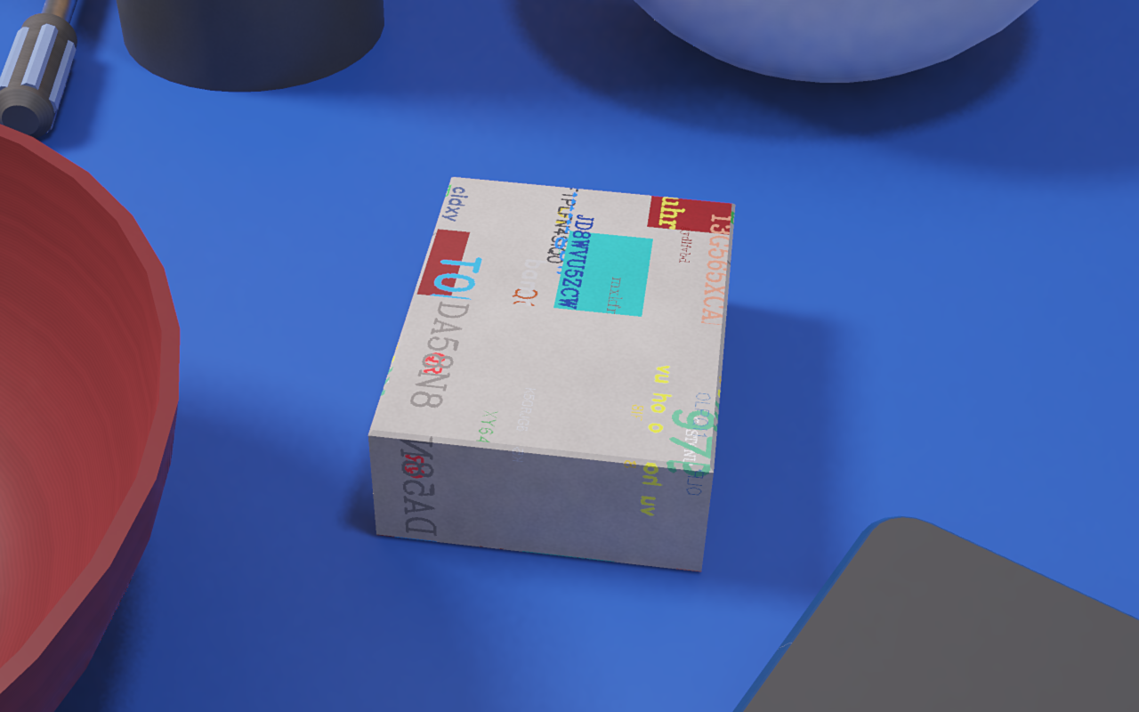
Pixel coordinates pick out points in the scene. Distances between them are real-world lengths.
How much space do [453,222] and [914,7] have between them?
0.132 m

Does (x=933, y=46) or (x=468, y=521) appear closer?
(x=468, y=521)

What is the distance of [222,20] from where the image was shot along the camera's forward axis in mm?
415

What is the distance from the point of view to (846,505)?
0.318 metres

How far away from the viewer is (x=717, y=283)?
1.065 ft

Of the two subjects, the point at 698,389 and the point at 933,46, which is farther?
the point at 933,46

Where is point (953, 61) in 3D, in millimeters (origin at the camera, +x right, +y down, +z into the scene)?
(112, -86, 452)

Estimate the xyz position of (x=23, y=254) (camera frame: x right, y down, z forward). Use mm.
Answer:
(-106, -20, 303)

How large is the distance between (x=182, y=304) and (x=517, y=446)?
0.369ft

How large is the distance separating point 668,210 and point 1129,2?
21.9cm

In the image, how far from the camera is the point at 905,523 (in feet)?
0.995

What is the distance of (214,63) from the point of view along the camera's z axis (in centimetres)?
42.4

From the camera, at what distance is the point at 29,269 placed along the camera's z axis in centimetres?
30.2

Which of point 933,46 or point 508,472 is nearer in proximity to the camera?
point 508,472

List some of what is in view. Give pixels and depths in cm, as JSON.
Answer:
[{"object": "box", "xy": [559, 376], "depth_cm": 30.2}]

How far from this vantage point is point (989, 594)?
0.953ft

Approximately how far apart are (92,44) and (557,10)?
5.37 inches

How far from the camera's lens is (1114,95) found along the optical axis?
0.440m
